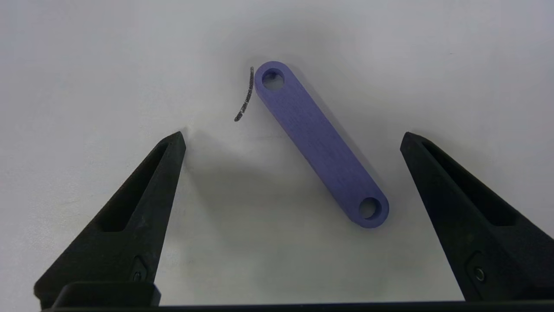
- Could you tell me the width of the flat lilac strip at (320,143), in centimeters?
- 1.8 centimeters
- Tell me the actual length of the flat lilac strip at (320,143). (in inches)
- 3.5 inches
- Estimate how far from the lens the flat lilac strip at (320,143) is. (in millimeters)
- 122 millimeters
